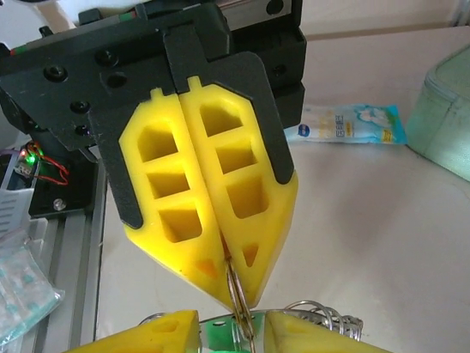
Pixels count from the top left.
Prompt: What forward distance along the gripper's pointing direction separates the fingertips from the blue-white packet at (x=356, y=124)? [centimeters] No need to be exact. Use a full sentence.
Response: For the fingertips to be even with the blue-white packet at (x=356, y=124), the arm must advance 38 cm.

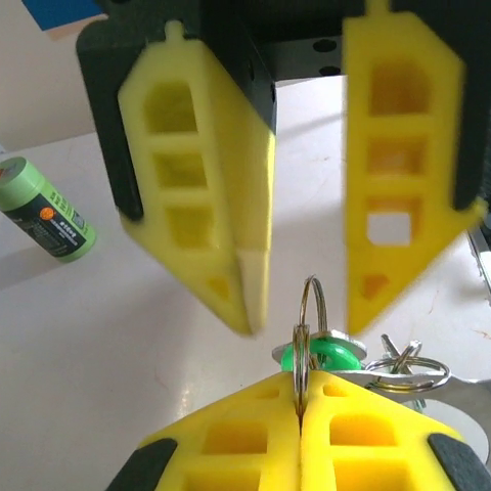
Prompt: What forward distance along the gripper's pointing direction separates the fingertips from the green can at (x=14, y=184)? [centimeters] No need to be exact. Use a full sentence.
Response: For the fingertips to be even with the green can at (x=14, y=184), the arm must advance 28 cm.

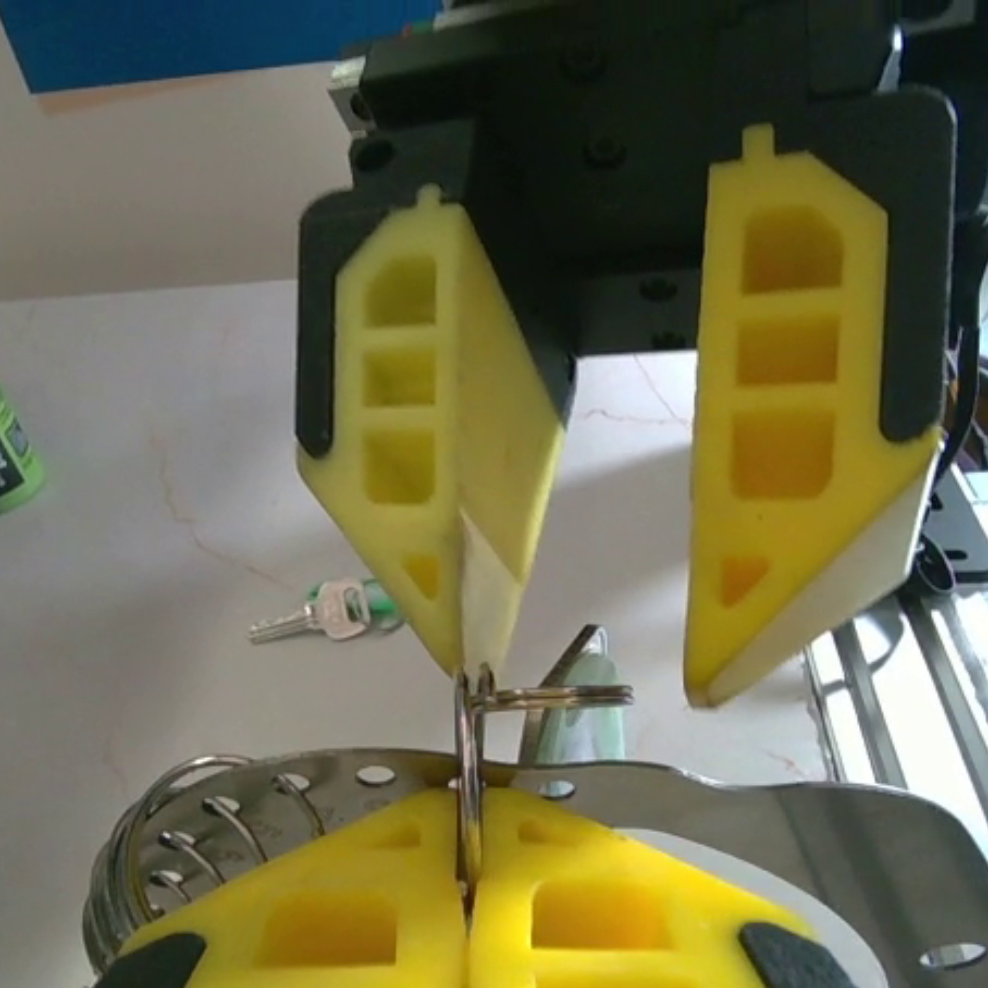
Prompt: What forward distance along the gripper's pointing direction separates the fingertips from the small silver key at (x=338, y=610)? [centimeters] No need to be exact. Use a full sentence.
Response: For the fingertips to be even with the small silver key at (x=338, y=610), the arm must advance 24 cm.

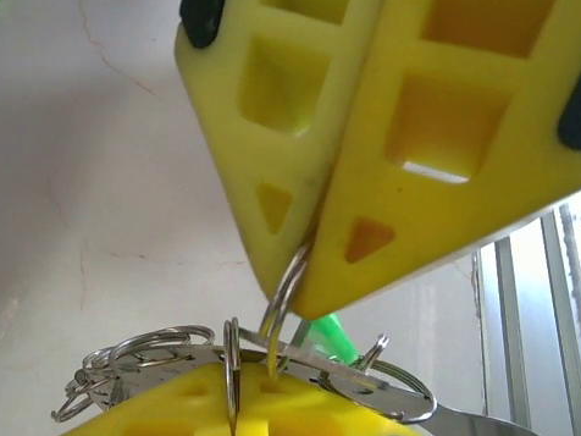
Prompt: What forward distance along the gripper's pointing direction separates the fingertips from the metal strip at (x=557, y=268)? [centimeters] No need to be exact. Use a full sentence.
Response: For the fingertips to be even with the metal strip at (x=557, y=268), the arm must advance 17 cm.

